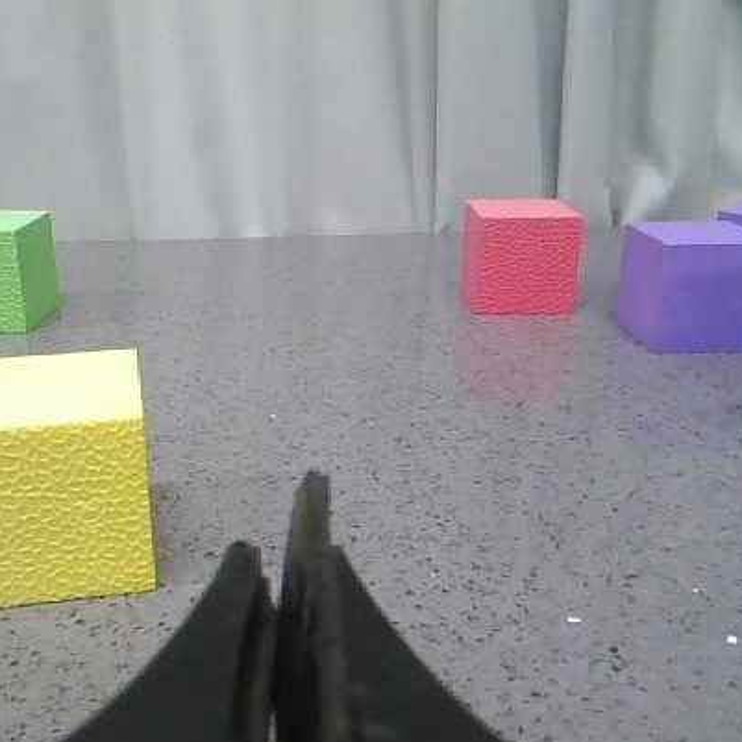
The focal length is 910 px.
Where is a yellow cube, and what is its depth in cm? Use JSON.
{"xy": [39, 452], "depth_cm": 26.2}
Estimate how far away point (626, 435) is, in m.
0.393
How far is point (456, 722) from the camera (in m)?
0.078
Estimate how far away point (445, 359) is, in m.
0.485
